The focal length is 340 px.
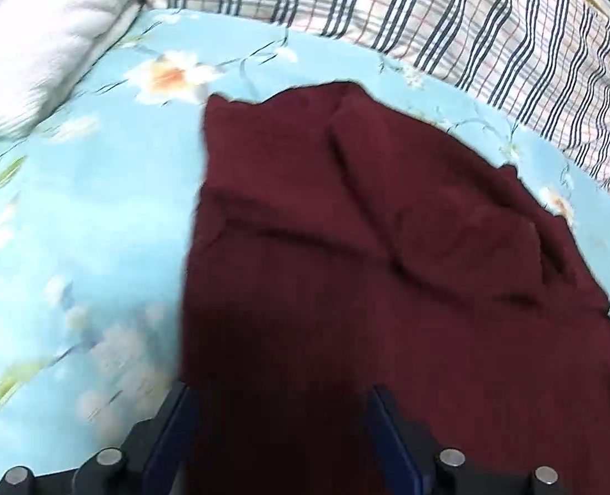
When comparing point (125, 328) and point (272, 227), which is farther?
point (272, 227)

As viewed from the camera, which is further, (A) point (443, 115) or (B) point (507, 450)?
(A) point (443, 115)

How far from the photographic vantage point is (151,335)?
0.491ft

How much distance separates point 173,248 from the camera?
18.7 cm

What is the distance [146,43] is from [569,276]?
56.8 cm

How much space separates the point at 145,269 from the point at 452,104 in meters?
0.50

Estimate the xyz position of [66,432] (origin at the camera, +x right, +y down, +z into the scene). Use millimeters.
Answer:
(-100, 74, 103)

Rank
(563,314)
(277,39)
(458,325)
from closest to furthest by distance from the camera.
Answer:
(458,325) < (563,314) < (277,39)

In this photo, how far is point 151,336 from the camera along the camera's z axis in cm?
15.0

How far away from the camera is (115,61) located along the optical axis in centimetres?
30.5

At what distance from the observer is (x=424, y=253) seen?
23.9 centimetres

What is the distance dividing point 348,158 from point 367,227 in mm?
75

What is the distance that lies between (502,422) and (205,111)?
1.044 ft

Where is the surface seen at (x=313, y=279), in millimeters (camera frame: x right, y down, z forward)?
(5, 18, 193)

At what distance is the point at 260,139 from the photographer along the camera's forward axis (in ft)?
0.87

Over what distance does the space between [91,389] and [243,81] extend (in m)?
0.32

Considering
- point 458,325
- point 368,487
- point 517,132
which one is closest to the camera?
point 368,487

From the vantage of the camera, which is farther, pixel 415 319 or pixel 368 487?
pixel 415 319

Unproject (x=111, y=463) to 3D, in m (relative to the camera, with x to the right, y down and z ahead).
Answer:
(-0.045, 0.048, 0.058)

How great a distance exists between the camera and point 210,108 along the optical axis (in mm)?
274

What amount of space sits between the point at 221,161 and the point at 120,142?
0.280 ft

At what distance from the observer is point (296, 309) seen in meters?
0.18

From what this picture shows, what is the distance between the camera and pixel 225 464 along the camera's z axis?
0.12 meters
